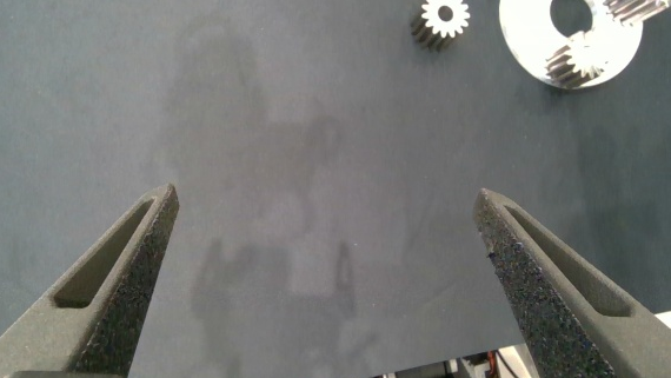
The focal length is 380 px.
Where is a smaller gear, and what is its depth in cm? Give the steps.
Position in the image: (439, 22)
Edges: (412, 24), (467, 24)
Span in the image = 467 - 412 = 55 px
Real span ~ 4.7 cm
Distance = focal length * real span / span in the image = 380 * 4.7 / 55 = 32.5 cm
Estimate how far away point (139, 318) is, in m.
0.095
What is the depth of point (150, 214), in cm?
10.4
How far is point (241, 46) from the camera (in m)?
0.333
